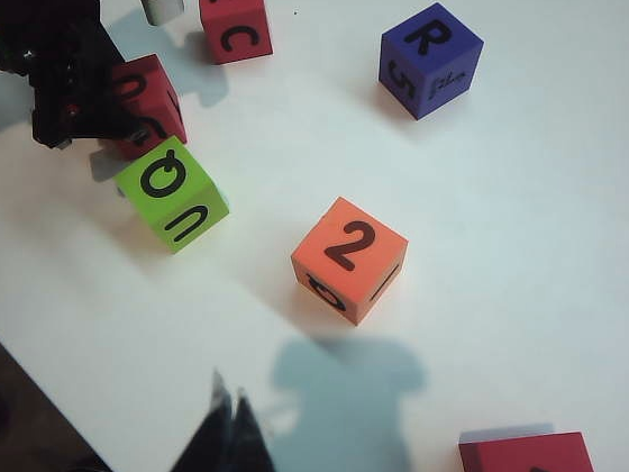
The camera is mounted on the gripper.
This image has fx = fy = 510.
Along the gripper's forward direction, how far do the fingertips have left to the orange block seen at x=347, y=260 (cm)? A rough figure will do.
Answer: 18
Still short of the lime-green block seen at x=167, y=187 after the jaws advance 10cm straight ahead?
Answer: Yes
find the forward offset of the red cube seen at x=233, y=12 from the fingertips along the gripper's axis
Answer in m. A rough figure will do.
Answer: 0.36
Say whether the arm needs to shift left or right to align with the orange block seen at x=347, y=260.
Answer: right
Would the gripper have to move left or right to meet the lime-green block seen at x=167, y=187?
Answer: left
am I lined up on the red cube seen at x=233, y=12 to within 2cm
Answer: No
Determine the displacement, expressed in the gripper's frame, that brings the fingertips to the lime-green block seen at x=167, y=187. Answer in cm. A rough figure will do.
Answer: left by 7 / down by 8 / forward by 23
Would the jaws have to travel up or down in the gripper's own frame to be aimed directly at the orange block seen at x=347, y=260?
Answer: down
